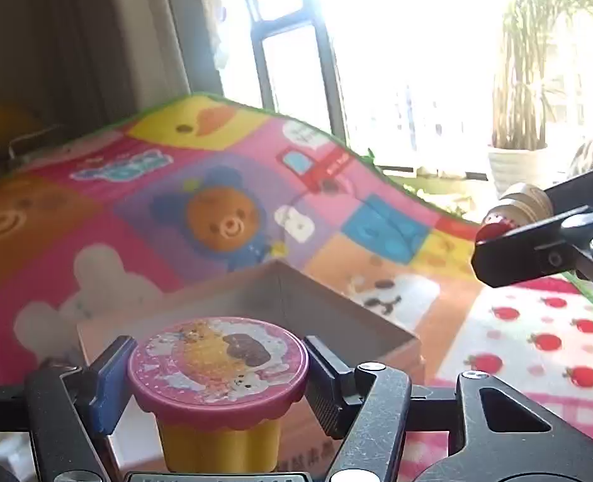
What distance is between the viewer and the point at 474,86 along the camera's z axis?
6.105 ft

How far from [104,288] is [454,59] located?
6.292ft

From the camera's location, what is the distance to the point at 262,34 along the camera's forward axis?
122.99 inches

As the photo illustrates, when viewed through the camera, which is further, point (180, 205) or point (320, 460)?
point (180, 205)

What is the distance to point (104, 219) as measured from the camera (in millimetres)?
471

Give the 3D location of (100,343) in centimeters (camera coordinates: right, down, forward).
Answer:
(-16.4, 8.8, 37.0)

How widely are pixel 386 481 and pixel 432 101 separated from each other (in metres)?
2.298

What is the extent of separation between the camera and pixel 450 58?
191.1 cm

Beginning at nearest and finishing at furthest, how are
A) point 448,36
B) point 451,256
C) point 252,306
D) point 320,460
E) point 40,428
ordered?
point 40,428
point 320,460
point 252,306
point 451,256
point 448,36

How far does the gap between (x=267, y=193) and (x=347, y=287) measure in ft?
0.497

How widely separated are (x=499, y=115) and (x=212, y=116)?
1.390 m

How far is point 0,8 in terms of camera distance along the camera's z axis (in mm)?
985

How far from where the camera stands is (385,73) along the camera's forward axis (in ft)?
8.298

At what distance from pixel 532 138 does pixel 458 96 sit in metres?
0.490

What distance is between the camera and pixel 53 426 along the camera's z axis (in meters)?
0.072

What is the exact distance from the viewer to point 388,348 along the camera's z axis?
0.317 meters

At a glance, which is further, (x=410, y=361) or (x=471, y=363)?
(x=471, y=363)

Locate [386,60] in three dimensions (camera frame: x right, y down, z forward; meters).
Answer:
(0.525, -0.984, 2.447)

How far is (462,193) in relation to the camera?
2.186 m

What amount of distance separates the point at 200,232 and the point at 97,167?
7.93 inches

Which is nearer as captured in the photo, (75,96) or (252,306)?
(252,306)

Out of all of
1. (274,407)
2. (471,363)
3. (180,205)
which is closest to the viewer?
(274,407)

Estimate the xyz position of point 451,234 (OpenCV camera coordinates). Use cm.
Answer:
(20.8, -0.8, 60.8)
